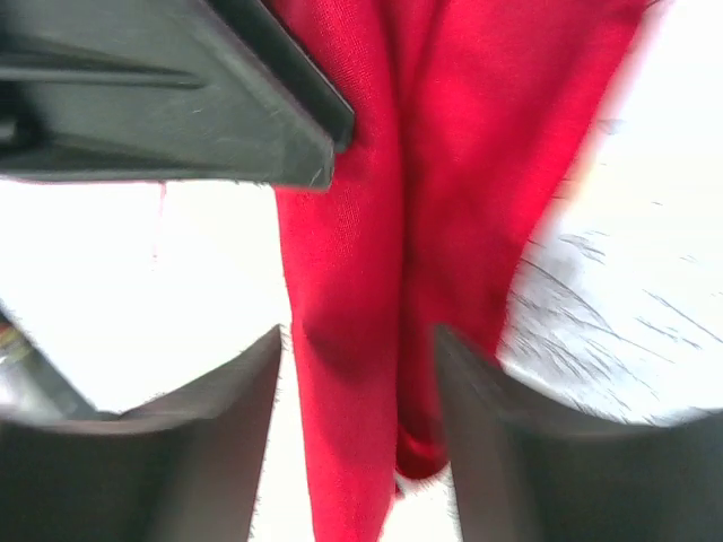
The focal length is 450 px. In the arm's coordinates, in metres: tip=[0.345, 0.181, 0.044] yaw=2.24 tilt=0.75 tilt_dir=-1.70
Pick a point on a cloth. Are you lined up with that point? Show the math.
Cloth: at (476, 95)
Where the gripper would land if it went straight down: (357, 333)
Offset right in the picture ≈ 0.024 m
Offset up in the picture ≈ 0.074 m
Picture right, in the arm's axes = (cos(yaw), sin(yaw)) = (cos(2.24), sin(2.24)) = (-0.620, 0.784)
Picture up, in the arm's axes = (-sin(yaw), cos(yaw)) = (-0.784, -0.620)
Move = offset right × picture right + offset up × picture up = 0.024 × (-0.620, 0.784) + 0.074 × (-0.784, -0.620) = (-0.073, -0.027) m
Goal = tip + move = (0.345, 0.181) + (-0.073, -0.027) = (0.272, 0.154) m
Length of the move = √((-0.073)² + (-0.027)²) = 0.078 m
Lined up (within 0.02 m)? 0.078 ≥ 0.02, so no
